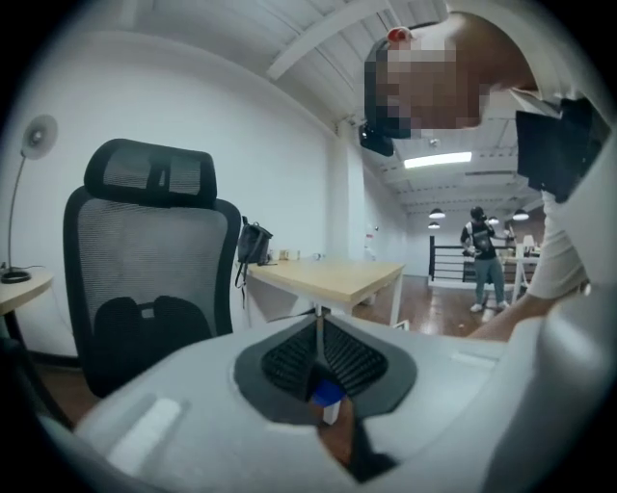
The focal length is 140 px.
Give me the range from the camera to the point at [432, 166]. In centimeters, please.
about 238.7 cm
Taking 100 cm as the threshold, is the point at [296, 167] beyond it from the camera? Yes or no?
yes
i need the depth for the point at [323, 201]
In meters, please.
about 1.653 m
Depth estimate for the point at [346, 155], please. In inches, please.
about 64.9 in
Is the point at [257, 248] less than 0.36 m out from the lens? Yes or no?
no
